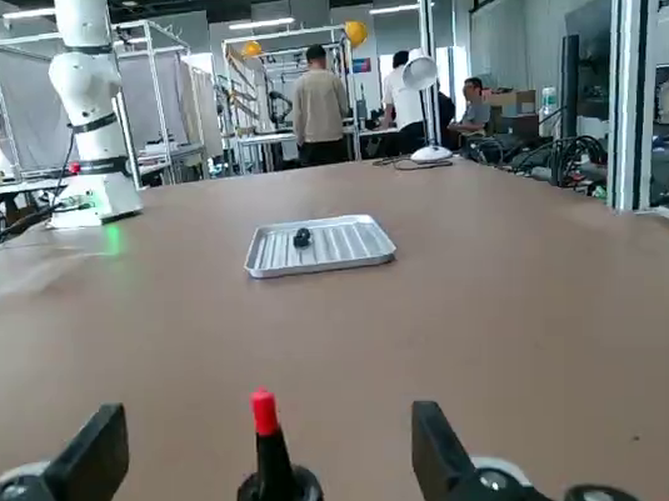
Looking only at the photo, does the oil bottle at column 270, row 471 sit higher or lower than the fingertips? lower
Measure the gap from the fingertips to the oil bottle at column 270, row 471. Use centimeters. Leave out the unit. 3.6
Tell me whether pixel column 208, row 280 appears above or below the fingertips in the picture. above
